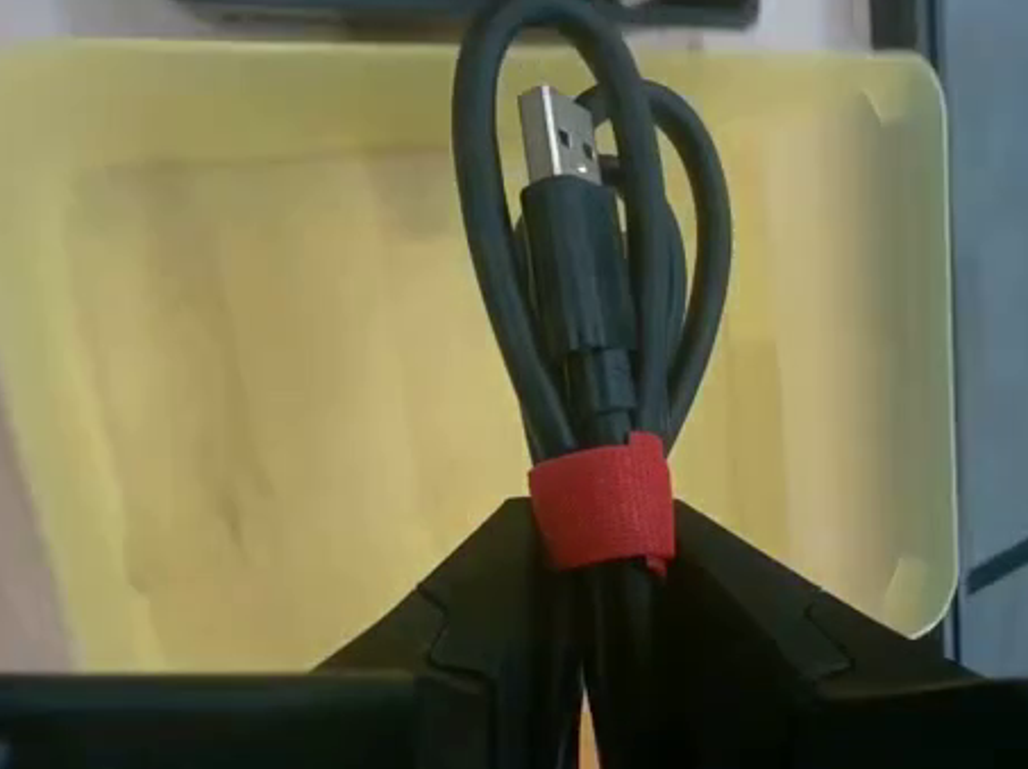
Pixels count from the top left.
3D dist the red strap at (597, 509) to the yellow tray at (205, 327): 0.143 m
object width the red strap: 0.017 m
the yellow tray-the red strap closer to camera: The red strap
